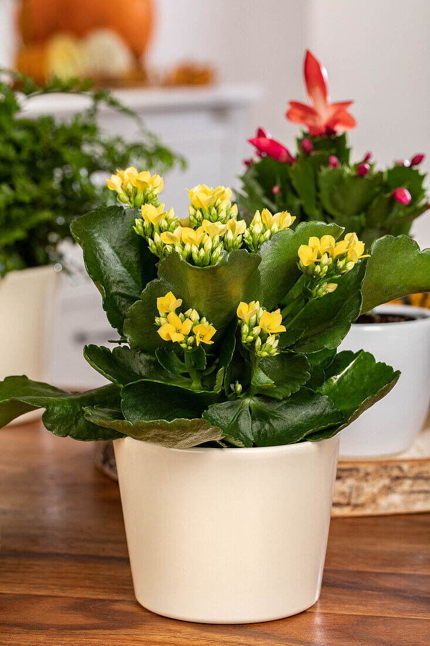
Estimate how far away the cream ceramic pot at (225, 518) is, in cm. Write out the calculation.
Endpoints: (123, 521), (330, 521)
Real span ~ 11.7 cm
Span in the image = 330 - 123 = 207 px
Focal length ~ 1690 px
Depth = focal length * real span / span in the image = 1690 * 11.7 / 207 = 95.5 cm
